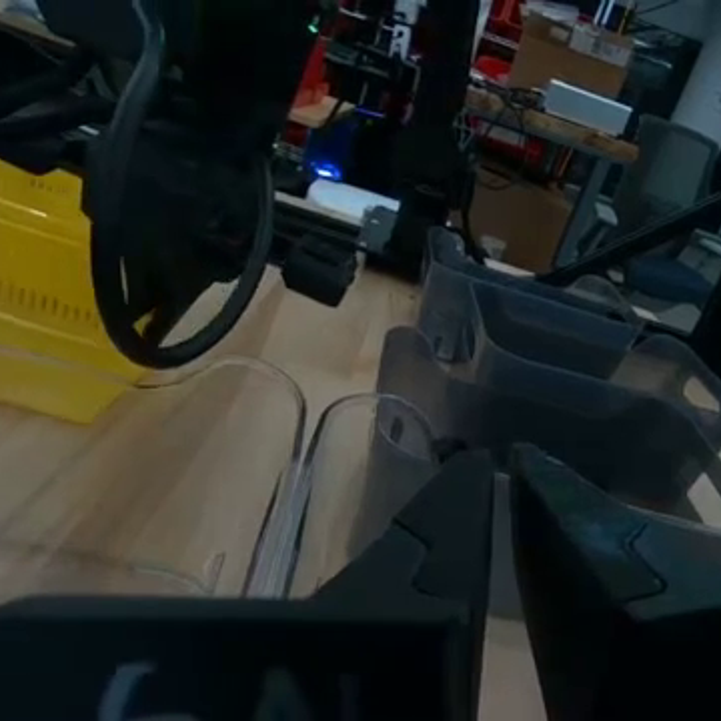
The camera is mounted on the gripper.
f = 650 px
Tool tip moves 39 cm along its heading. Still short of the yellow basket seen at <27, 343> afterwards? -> No
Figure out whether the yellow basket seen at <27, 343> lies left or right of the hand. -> It's left for the yellow basket seen at <27, 343>.
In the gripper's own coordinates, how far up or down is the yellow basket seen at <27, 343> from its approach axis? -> It's 4.1 cm down in the gripper's frame.
